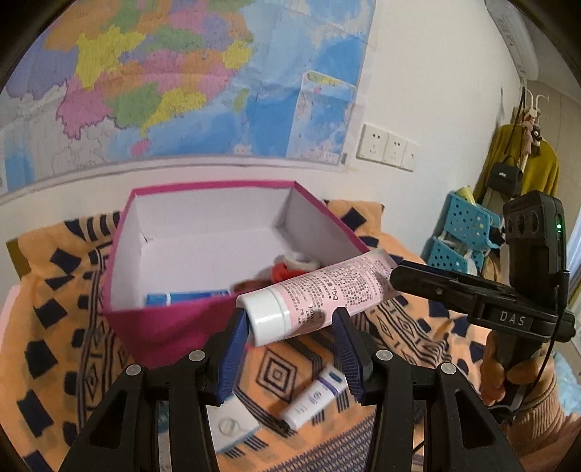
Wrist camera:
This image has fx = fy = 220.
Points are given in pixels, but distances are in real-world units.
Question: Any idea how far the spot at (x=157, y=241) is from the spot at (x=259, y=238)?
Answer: approximately 19.2 centimeters

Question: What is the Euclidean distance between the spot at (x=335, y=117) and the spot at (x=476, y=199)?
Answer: approximately 102.5 centimeters

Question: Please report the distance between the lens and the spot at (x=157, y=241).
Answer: approximately 34.1 centimeters

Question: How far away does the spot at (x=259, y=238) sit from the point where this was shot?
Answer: approximately 41.7 centimeters

